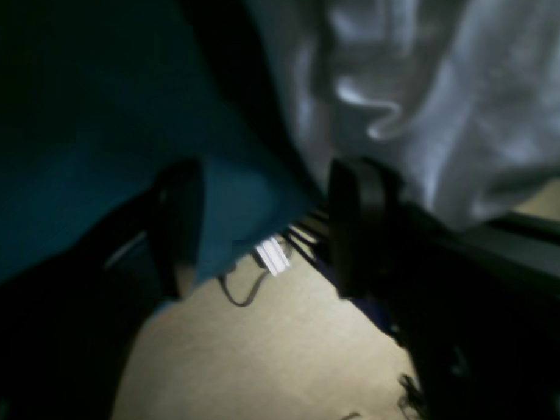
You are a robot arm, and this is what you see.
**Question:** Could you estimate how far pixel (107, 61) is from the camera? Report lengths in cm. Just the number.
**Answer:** 9.3

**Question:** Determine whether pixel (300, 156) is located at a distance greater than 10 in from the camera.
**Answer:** No.

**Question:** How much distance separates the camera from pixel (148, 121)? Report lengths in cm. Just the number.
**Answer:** 10.1

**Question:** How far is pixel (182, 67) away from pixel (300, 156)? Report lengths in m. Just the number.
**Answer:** 0.049

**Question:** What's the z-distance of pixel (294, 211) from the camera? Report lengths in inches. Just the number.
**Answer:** 5.2

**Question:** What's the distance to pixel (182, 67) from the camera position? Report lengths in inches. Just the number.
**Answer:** 3.9

